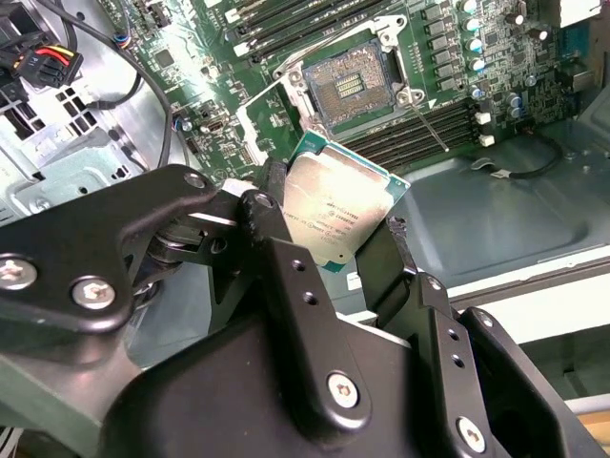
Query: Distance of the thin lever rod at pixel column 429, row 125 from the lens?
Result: Depth: 12.0 inches.
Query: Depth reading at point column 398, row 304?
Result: Approximately 4.8 inches.
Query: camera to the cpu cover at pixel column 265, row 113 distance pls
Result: I'd say 12.0 inches.
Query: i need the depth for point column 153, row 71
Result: Approximately 11.3 inches.
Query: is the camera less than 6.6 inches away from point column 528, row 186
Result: no
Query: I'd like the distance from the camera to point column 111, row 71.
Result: It's about 11.8 inches away.
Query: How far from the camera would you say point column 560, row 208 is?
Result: The camera is 9.3 inches from point column 560, row 208.
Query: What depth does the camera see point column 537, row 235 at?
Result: I'd estimate 9.1 inches.
